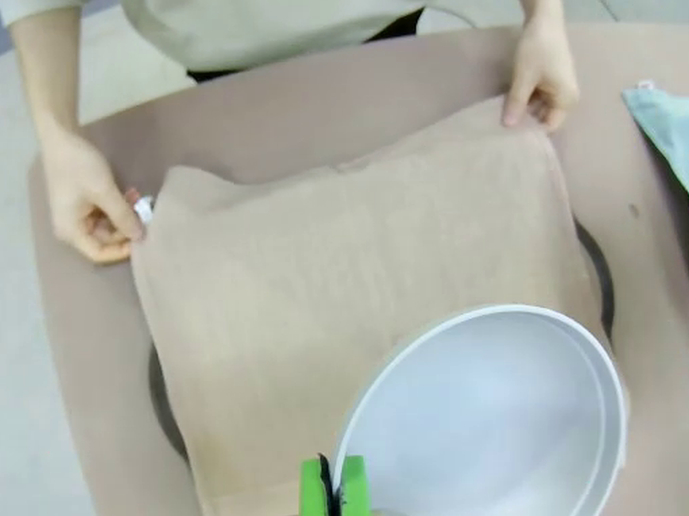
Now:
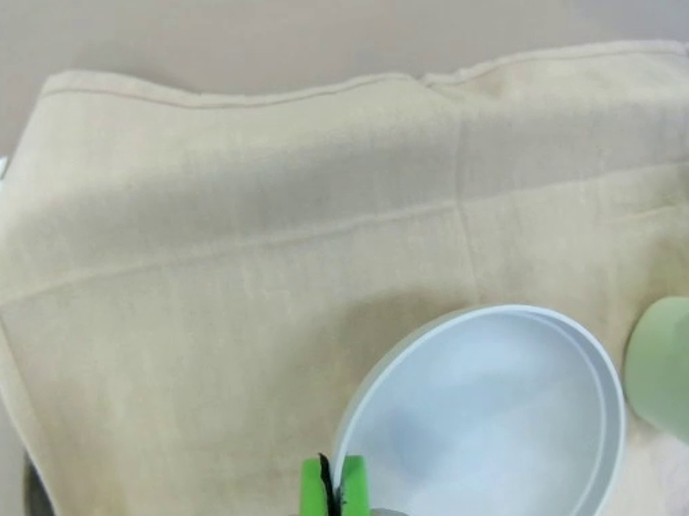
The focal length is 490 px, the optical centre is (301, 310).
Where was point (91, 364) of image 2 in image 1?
[153, 296]
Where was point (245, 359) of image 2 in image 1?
[222, 291]
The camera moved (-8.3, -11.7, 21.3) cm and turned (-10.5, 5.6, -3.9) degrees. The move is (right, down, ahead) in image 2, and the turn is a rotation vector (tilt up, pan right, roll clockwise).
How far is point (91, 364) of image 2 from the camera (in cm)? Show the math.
In image 1: (153, 296)
Lens distortion: too large to triangulate
Depth by eye ≈ 17.8 cm
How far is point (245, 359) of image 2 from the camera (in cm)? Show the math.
In image 1: (222, 291)
Lens distortion: small
Corrected for the turn = (222, 291) rotated by (10.5, -5.6, 3.9) degrees = (174, 191)
Shift in y = 191 − 359 = -168 px
Pixels from centre = 191 − 310 = -119 px
Depth = (focal length × move down − pixels from centre × move ahead) / shift = (490 × (-11.7) − (-119) × 21.3) / (-168) = (-5733 − (-2534.7)) / (-168) = -3198.3 / (-168) = 19.0 cm
